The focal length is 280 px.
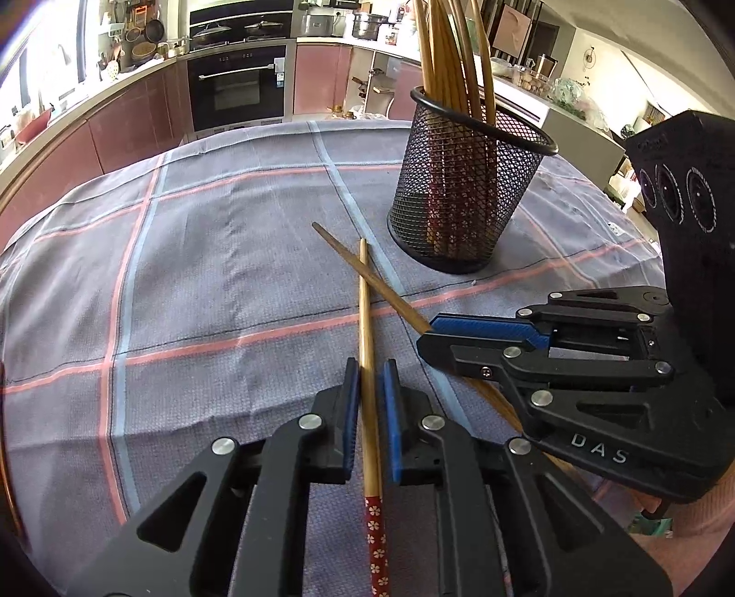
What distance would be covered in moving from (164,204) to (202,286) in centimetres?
10.7

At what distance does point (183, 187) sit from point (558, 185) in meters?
0.450

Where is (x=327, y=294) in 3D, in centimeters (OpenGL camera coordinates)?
(-2.3, 0.2, -15.2)

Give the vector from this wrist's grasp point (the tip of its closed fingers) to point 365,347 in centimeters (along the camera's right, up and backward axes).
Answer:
(-0.2, 1.1, -0.1)

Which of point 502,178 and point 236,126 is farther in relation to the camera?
point 236,126

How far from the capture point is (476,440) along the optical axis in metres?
0.074

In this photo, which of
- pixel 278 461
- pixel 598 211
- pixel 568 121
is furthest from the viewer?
pixel 568 121

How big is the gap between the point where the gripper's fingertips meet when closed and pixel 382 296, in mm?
40

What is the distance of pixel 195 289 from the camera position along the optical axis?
13.9 cm

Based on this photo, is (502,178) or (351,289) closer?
(502,178)

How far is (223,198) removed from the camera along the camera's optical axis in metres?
0.187

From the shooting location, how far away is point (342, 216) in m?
0.194

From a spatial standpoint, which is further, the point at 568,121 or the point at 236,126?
the point at 236,126

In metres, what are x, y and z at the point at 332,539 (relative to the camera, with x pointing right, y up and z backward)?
(-0.015, -0.096, -0.081)

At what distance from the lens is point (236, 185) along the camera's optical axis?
198mm

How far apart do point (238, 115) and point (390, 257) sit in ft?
7.675

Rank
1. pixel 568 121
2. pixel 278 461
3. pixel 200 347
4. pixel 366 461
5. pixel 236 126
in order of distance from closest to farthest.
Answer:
1. pixel 278 461
2. pixel 366 461
3. pixel 200 347
4. pixel 568 121
5. pixel 236 126

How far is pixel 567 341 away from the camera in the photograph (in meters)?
0.110

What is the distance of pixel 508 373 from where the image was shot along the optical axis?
9.3cm

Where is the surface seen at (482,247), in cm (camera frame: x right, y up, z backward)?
(7.1, 3.1, -16.6)

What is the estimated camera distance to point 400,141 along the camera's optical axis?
277 mm

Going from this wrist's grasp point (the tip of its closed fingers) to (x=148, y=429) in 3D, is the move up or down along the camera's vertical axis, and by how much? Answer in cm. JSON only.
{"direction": "down", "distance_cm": 2.6}

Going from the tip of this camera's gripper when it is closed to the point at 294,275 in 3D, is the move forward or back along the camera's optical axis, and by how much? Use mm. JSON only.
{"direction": "forward", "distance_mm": 26}

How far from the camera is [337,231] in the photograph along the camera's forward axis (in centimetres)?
18.3

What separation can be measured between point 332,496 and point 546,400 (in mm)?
88

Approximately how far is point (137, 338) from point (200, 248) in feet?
0.234

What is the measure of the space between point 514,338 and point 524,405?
0.038 metres
